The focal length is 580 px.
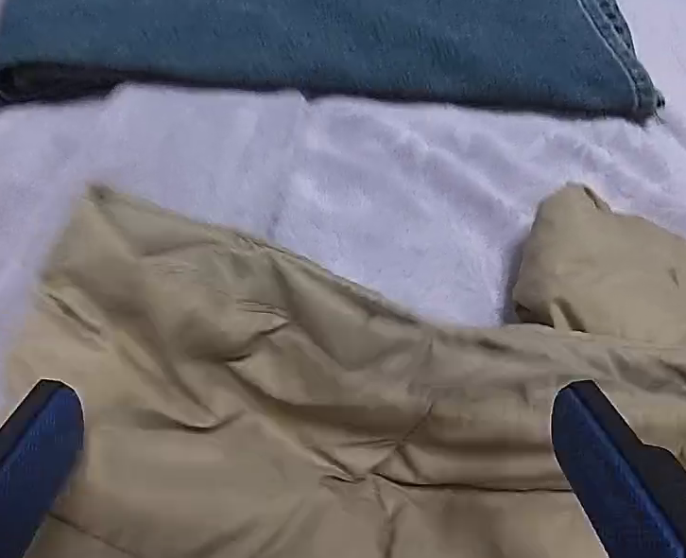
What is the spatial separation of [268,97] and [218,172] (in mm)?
60

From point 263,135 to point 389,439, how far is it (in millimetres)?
166

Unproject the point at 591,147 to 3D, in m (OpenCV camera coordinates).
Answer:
(0.149, -0.076, 0.322)

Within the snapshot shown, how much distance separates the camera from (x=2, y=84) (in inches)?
10.31

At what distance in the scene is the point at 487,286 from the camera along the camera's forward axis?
0.856 feet

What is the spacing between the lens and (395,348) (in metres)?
0.18

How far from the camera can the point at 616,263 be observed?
21.4 centimetres

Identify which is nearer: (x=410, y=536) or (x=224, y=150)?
(x=410, y=536)

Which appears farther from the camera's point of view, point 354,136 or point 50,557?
point 354,136

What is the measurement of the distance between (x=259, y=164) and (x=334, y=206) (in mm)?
41

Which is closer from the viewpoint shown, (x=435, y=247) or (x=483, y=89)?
(x=435, y=247)

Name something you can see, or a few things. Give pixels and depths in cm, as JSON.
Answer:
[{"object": "tan padded jacket", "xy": [360, 472], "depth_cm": 18.0}]

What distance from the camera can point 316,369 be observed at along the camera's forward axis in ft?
0.59

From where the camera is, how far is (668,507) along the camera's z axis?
2.89 inches

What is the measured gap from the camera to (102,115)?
0.840 feet

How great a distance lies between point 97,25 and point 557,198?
24.8 cm

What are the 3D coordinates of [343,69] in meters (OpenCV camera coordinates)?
(0.001, -0.113, 0.304)

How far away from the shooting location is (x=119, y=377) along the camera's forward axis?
175mm
